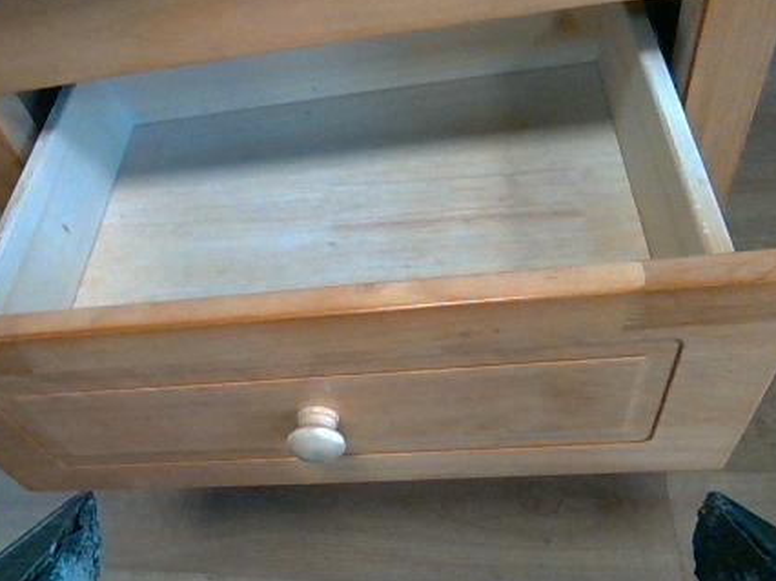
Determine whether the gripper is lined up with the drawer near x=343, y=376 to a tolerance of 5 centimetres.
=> No
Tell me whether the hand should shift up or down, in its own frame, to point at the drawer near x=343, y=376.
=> Down
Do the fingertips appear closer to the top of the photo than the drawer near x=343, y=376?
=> No
